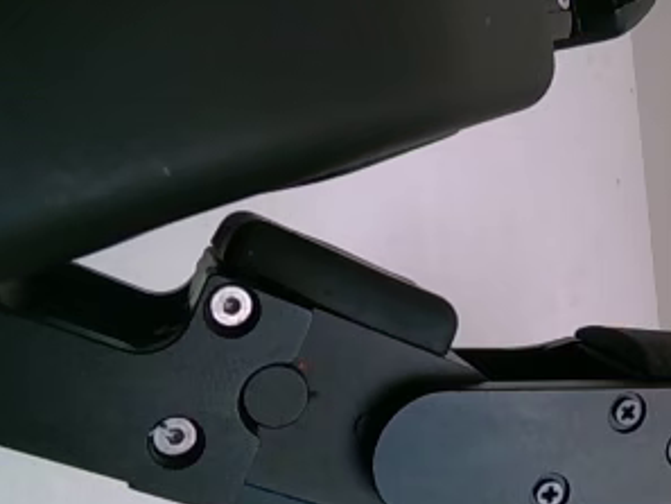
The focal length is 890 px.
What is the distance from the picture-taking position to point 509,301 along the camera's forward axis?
15.34 inches

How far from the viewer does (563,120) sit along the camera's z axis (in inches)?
18.29

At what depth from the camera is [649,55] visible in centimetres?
58.1

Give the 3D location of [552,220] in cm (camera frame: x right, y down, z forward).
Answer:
(11.0, -1.6, 44.1)

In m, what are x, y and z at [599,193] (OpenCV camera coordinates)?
(0.156, -0.035, 0.509)

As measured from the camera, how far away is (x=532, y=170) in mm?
422

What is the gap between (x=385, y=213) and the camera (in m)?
0.309

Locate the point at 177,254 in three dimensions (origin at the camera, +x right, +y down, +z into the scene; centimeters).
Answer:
(-3.6, 0.1, 21.7)

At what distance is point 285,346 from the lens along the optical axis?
81 mm

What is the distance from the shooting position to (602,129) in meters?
0.522

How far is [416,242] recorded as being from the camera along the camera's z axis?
325 millimetres

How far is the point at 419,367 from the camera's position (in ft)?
0.277
